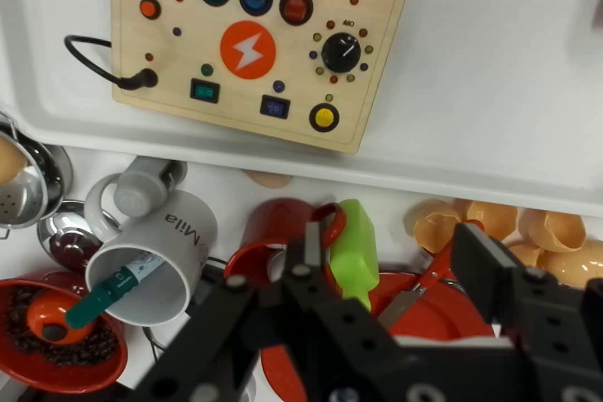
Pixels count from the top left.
Tell me the width of the black dial near 340,49 in the real world.
(1) 2.7 centimetres
(2) 1.4 centimetres
(1) 2.7 centimetres
Which is at less depth: the light wooden board or the glossy red mug near 281,216?
(1) the light wooden board
(2) the glossy red mug
(1) the light wooden board
Find the distance between the black dial near 340,49 and the camera.
(1) 8.1 centimetres
(2) 15.0 centimetres
(3) 27.7 centimetres
(3) 27.7 centimetres
